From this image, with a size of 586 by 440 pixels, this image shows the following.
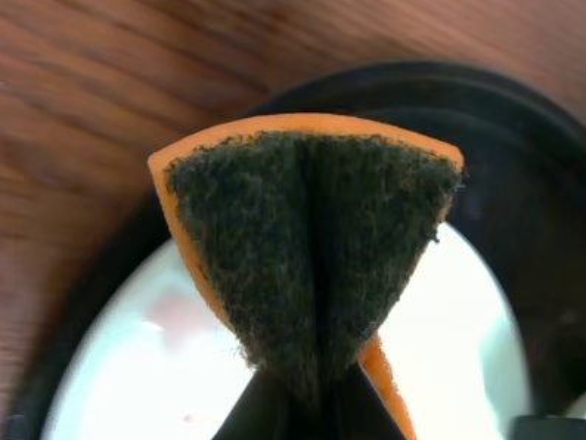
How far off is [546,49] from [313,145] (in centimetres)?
24.6

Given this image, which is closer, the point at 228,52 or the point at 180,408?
the point at 180,408

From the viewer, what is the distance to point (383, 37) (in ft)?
0.715

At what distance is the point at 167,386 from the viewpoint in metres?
0.164

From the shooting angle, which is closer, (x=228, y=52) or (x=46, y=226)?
(x=46, y=226)

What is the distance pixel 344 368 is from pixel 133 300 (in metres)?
0.102

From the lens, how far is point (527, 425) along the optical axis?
0.646 feet

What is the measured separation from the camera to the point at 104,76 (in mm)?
166

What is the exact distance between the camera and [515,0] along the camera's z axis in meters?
0.258

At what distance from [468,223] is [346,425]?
0.592ft

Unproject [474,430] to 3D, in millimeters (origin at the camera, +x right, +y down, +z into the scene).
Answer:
(83, 96, 217)

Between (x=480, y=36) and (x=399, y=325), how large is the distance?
15.6 centimetres

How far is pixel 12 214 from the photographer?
0.501 ft

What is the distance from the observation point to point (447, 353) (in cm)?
21.5

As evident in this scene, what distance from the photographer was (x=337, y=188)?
84 mm

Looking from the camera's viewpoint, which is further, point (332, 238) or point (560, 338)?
point (560, 338)

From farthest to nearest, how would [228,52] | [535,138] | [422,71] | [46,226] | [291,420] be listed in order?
[535,138], [422,71], [228,52], [46,226], [291,420]

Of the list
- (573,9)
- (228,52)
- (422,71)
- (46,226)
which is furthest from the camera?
(573,9)

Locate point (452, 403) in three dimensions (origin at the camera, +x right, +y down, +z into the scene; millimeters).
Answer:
(71, 82, 214)

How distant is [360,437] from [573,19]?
31.1cm

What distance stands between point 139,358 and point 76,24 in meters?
0.115

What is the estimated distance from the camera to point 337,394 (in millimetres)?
74

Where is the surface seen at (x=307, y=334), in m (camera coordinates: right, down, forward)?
(0.003, 0.019, 0.081)
